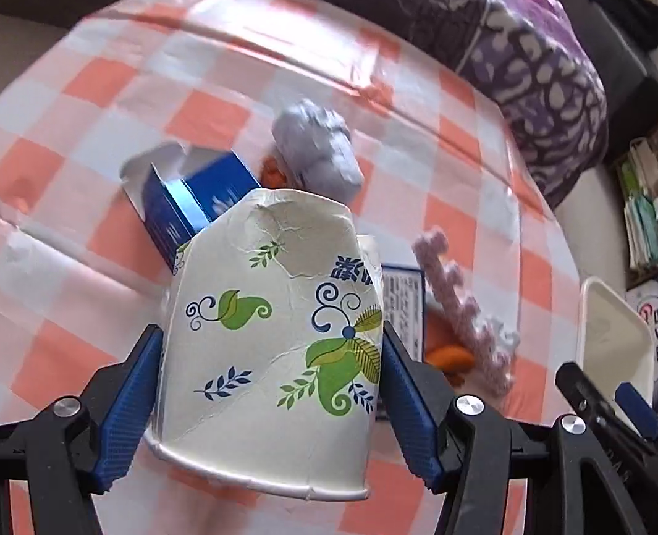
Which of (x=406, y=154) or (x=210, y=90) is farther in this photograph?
(x=406, y=154)

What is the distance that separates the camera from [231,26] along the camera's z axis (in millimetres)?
325

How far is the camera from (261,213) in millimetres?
104

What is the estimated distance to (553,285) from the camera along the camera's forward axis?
1.163 ft

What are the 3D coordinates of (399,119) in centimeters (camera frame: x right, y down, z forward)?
(7.2, -14.2, 34.9)

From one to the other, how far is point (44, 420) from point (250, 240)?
0.07 meters

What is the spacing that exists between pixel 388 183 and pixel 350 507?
256 mm

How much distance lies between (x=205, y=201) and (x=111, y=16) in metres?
0.28

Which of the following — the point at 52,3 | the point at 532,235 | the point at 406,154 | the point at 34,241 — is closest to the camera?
the point at 34,241

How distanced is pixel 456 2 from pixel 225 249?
1.686 feet

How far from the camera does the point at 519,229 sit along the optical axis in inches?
14.33

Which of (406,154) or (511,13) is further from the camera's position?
(511,13)

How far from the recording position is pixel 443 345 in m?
0.28

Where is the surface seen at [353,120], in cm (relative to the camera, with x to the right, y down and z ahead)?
(2.5, -13.4, 33.1)

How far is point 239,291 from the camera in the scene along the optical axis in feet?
0.32

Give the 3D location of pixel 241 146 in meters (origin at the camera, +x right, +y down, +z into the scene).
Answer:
(-0.068, -0.096, 0.286)

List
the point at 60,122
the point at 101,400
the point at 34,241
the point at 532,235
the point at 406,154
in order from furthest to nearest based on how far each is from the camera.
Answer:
the point at 532,235 > the point at 406,154 > the point at 60,122 > the point at 34,241 > the point at 101,400

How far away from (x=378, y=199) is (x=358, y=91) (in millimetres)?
117

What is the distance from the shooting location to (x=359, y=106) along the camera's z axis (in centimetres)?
33.6

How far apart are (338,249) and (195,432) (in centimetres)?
6.1

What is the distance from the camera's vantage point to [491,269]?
329 mm

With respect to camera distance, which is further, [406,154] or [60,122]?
[406,154]

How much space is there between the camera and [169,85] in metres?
0.28
